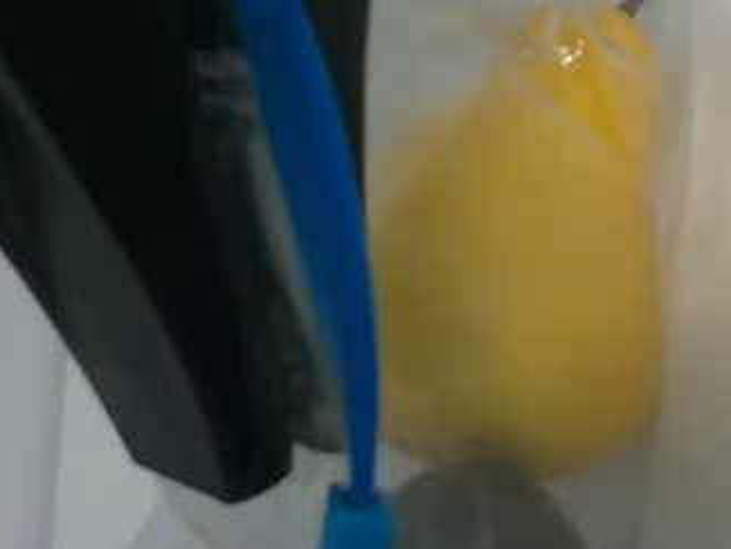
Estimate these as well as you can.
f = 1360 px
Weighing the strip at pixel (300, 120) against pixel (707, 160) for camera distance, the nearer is the strip at pixel (300, 120).
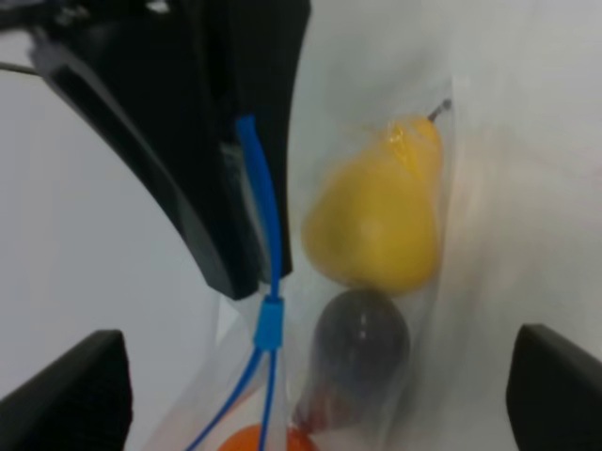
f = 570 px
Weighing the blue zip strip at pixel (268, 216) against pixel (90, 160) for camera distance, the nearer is the blue zip strip at pixel (268, 216).
